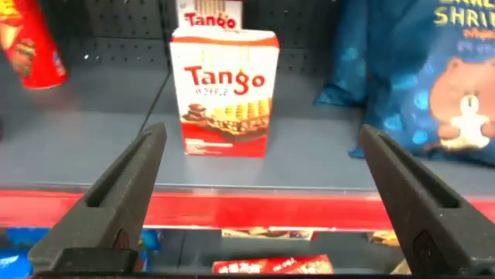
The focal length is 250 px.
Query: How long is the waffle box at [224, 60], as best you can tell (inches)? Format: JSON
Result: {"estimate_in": 5.9}
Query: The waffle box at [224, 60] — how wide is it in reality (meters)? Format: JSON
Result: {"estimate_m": 0.106}
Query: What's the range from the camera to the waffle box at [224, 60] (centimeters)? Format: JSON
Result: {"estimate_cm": 25.4}
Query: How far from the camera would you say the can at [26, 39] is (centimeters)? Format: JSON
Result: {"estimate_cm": 38.7}
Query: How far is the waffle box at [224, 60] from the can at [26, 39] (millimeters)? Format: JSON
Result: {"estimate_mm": 353}
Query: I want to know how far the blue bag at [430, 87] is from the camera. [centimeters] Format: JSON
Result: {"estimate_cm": 29.2}
